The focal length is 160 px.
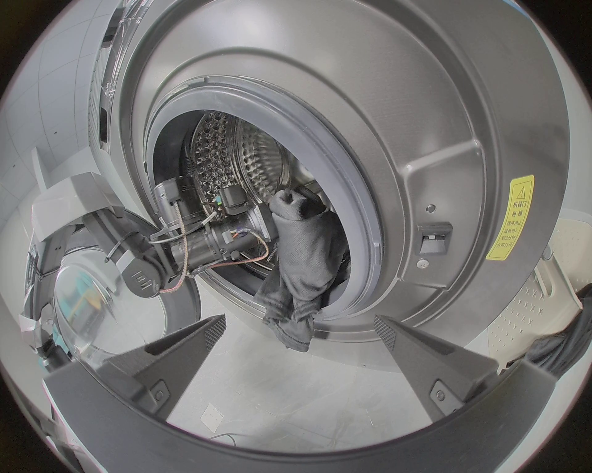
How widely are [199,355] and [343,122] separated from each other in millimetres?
137

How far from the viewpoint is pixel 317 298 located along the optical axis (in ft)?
0.624

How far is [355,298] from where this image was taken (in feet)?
0.477

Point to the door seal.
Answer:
[363, 202]

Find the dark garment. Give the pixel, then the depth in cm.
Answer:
(302, 252), 16.3 cm

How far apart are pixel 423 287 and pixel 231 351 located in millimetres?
700

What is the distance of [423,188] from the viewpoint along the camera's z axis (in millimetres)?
67

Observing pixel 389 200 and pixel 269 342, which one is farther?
pixel 269 342

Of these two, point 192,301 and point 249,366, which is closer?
point 192,301

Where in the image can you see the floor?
[296,394]

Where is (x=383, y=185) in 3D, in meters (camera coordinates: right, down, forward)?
(0.046, -0.027, 0.077)

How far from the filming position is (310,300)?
185 millimetres

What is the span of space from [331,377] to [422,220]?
507 millimetres

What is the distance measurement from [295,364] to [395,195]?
0.562 meters

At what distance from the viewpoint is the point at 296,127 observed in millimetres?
71

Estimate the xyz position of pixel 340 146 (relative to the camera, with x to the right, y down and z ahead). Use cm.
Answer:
(2.1, -4.3, 7.0)

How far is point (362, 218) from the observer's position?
0.299 ft

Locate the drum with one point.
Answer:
(247,153)

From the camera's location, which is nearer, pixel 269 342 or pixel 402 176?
pixel 402 176

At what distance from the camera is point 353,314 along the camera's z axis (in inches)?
6.80

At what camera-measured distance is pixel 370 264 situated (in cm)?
11.1
